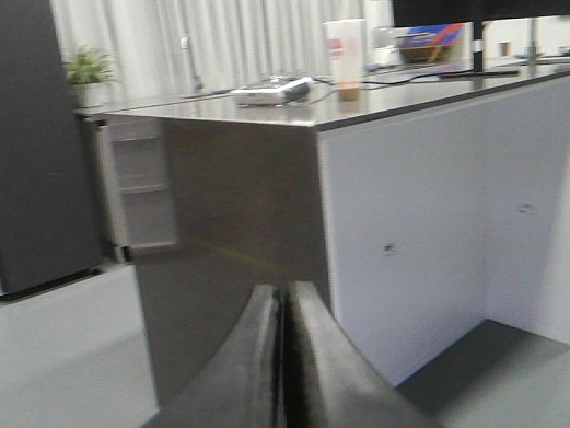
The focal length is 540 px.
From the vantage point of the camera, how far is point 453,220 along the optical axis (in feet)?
5.723

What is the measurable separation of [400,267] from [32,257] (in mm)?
1810

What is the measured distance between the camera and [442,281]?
175.1 cm

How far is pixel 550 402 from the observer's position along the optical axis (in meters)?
1.545

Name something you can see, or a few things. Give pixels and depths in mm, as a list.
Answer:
- dark fridge [26,115]: 2438 mm

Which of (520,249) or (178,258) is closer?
(178,258)

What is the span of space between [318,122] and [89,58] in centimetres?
238.8

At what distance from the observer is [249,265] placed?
3.600 feet

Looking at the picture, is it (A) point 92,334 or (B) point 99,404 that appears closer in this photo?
(B) point 99,404

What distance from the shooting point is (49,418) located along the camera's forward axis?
5.468ft

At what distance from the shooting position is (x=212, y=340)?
129.2 cm

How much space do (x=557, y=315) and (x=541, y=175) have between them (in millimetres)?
482

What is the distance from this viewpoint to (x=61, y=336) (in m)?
2.169

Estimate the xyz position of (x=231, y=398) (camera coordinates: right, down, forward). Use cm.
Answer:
(-0.7, 2.5, 7.5)

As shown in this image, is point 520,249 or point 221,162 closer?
point 221,162

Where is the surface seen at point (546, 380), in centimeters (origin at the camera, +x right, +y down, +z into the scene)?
(77.1, 49.0, 164.3)

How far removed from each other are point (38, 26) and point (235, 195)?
6.124 ft

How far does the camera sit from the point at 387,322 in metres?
1.579
